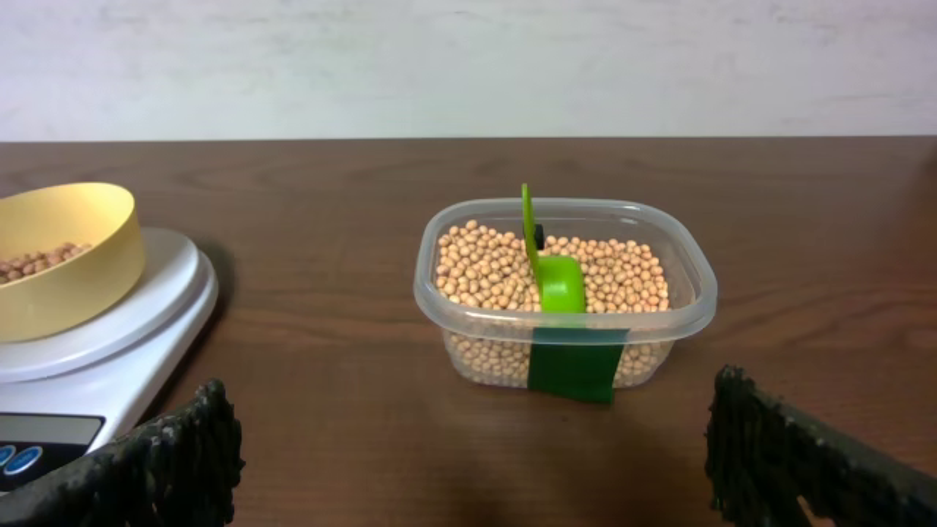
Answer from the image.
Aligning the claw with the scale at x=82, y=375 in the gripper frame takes 8.5 in to the left and 3.9 in down.
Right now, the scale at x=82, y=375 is 10.9 in from the gripper tips.
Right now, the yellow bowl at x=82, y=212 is 13.9 in from the gripper tips.
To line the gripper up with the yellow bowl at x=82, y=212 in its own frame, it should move 10.4 in to the left and 1.3 in down.
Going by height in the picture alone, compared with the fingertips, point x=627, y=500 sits lower.
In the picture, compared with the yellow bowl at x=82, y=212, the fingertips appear lower.
